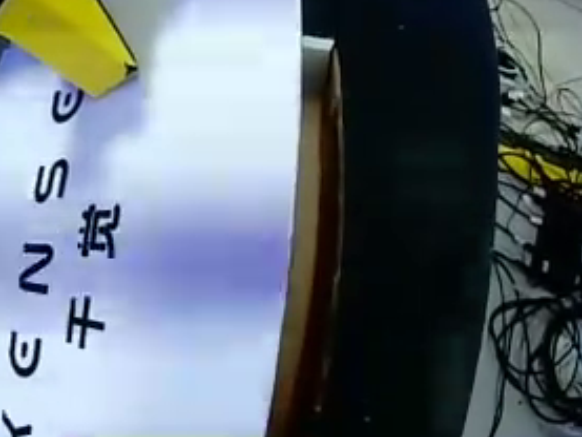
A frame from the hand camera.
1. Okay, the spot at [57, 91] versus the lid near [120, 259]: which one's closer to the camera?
the lid near [120, 259]
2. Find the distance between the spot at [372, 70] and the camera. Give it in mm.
206 mm
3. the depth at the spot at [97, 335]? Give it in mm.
104 mm
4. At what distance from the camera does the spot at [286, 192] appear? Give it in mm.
95 mm
